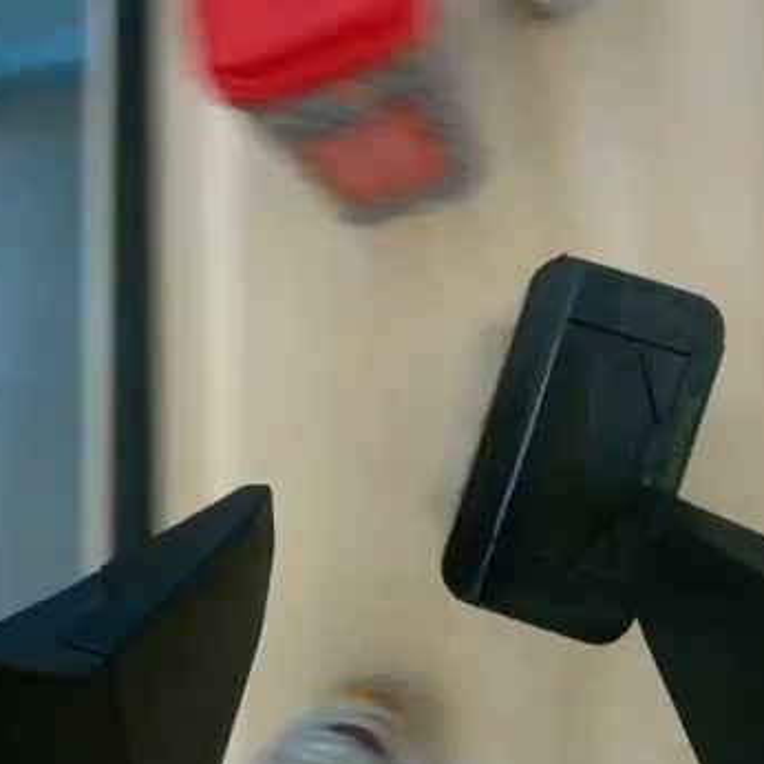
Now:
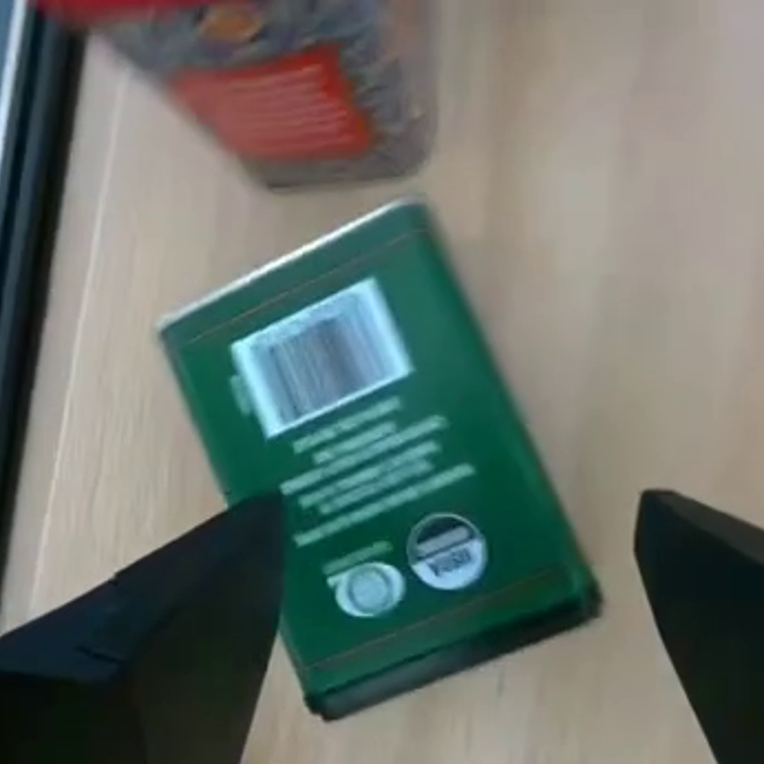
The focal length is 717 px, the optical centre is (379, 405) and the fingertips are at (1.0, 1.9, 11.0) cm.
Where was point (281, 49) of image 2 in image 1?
[378, 107]
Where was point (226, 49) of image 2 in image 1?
[344, 113]
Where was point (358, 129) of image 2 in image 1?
[435, 162]
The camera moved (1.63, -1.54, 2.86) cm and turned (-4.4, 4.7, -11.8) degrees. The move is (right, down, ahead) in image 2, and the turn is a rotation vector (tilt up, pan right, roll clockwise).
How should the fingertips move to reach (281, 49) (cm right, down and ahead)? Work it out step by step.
Same point in image 1: (378, 107)
Lens distortion: small
With the camera's turn undone = (378, 107) rotated by (4.4, -4.7, 11.8) degrees = (387, 41)
Parallax in x = 387 - 281 = 106 px
Pixels from centre = 387 - 379 = 8 px
Depth = (focal length × move right - pixels from centre × move ahead) / parallax = (717 × 1.63 - 8 × 2.86) / 106 = (1168.71 - 22.88) / 106 = 1145.83 / 106 = 10.8 cm
Right of the camera = (x - centre x) × depth / focal length = (281 - 379) × 10.8 / 717 = -1.5 cm
Down from the camera = (y - centre y) × depth / focal length = (49 - 405) × 10.8 / 717 = -5.4 cm
From the fingertips = (right, down, depth) - fingertips = (-1.5, -5.4, 10.8) - (1.0, 1.9, 11.0) = (-2.5, -7.3, -0.2) cm
Between the fingers? no
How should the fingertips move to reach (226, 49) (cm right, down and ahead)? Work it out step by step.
Same point in image 1: (344, 113)
Lens distortion: small
With the camera's turn undone = (344, 113) rotated by (4.4, -4.7, 11.8) degrees = (352, 38)
Parallax in x = 352 - 226 = 126 px
Pixels from centre = 352 - 379 = -27 px
Depth = (focal length × move right - pixels from centre × move ahead) / parallax = (717 × 1.63 - (-27) × 2.86) / 126 = (1168.71 - (-77.22)) / 126 = 1245.93 / 126 = 9.9 cm
Right of the camera = (x - centre x) × depth / focal length = (226 - 379) × 9.9 / 717 = -2.1 cm
Down from the camera = (y - centre y) × depth / focal length = (49 - 405) × 9.9 / 717 = -4.9 cm
From the fingertips = (right, down, depth) - fingertips = (-2.1, -4.9, 9.9) - (1.0, 1.9, 11.0) = (-3.1, -6.8, -1.1) cm
Between the fingers? no
